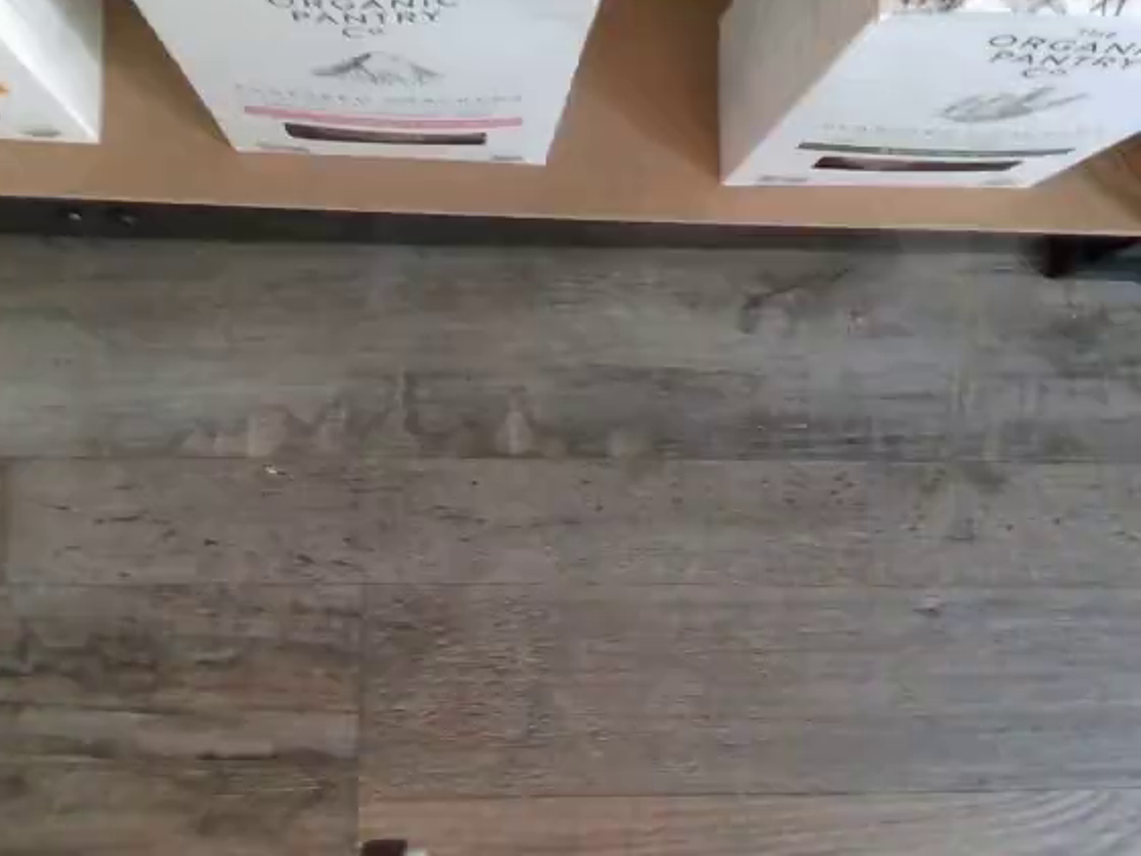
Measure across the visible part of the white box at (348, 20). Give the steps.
Physical size ≈ 11.8 cm
Opposite edges: (149, 20), (591, 20)
Apparent size = 591 - 149 = 442 px
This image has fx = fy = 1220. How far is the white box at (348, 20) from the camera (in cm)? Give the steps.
Distance = focal length × physical size / apparent size = 1220 × 11.8 / 442 = 32.6 cm
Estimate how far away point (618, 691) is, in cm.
52.8
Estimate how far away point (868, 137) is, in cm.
40.4
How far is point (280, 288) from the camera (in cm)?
53.8
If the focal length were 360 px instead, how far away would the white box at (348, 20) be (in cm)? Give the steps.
Distance = focal length × physical size / apparent size = 360 × 11.8 / 442 = 9.6 cm
